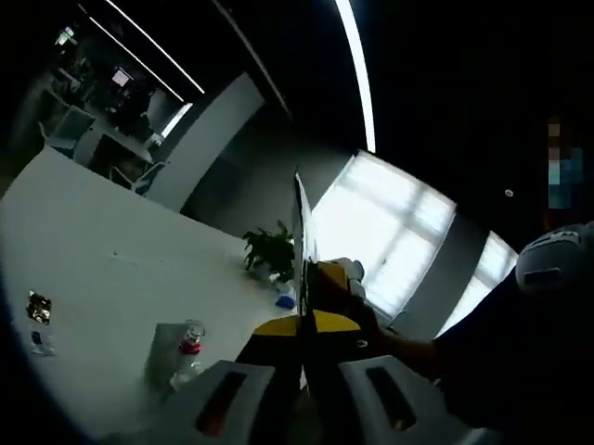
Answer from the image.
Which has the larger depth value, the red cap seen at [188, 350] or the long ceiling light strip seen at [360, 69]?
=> the long ceiling light strip
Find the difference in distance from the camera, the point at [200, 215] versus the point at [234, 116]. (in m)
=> 0.68 m
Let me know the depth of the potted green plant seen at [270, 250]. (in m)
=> 1.09 m
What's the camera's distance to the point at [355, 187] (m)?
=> 2.73 m
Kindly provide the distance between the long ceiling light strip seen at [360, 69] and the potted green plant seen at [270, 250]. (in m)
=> 1.68 m
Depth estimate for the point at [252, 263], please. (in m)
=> 1.08 m
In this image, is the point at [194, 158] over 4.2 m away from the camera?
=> no
